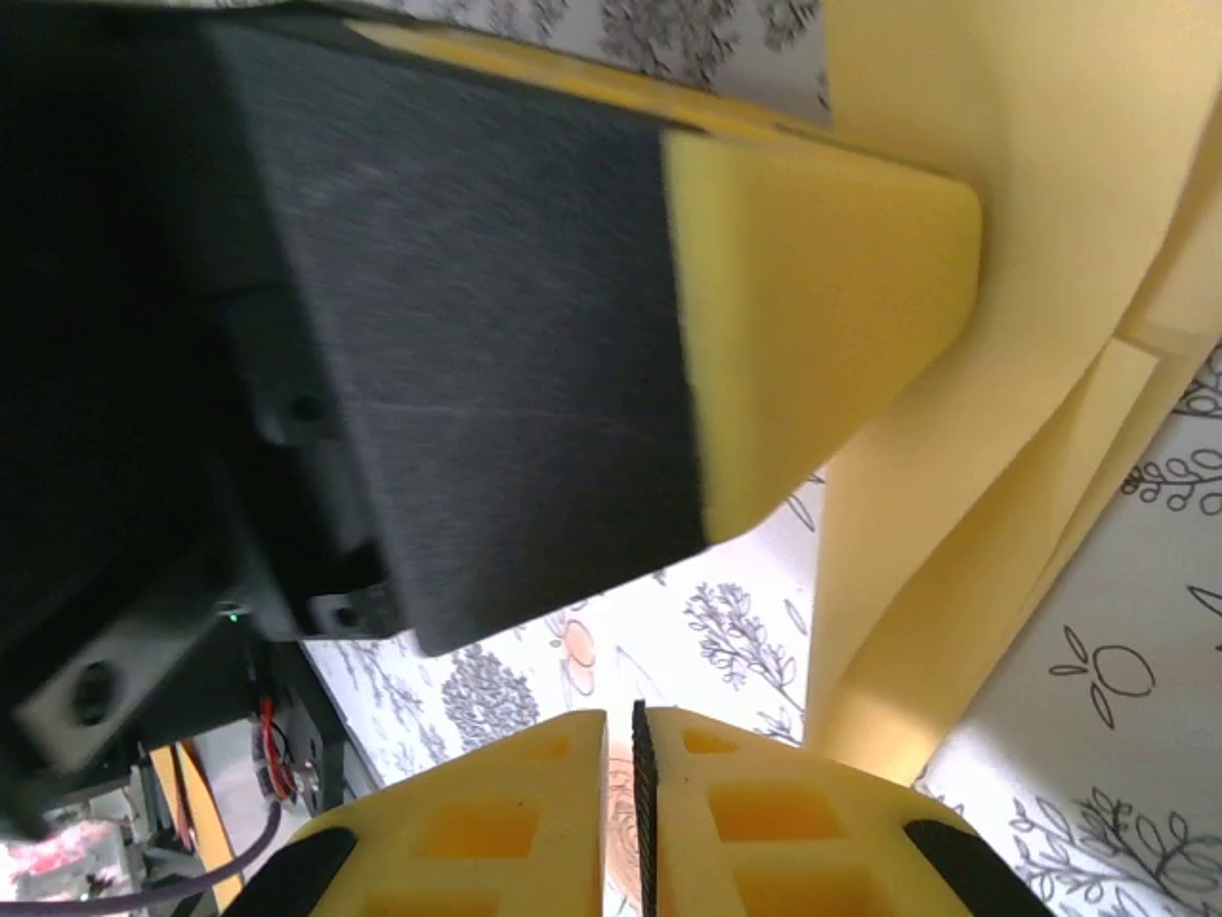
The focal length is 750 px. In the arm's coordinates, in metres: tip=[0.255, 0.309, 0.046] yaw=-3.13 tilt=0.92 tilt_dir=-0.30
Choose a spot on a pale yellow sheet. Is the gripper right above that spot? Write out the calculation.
Pale yellow sheet: pixel (1072, 109)
Going straight down, the gripper lands at: (800, 658)
Offset right in the image ≈ 0.033 m
Offset up in the image ≈ 0.072 m
Image right, in the arm's axes = (cos(yaw), sin(yaw)) = (cos(-3.13), sin(-3.13)) = (-1.000, -0.012)
Image up, in the arm's axes = (-sin(yaw), cos(yaw)) = (0.012, -1.000)
Move = offset right × image right + offset up × image up = 0.033 × (-1.000, -0.012) + 0.072 × (0.012, -1.000) = (-0.032, -0.072) m
New position = tip + move = (0.255, 0.309) + (-0.032, -0.072) = (0.223, 0.237) m
Distance to move = √((-0.032)² + (-0.072)²) = 0.079 m
Lined up (within 0.02 m)? 0.079 ≥ 0.02, so no
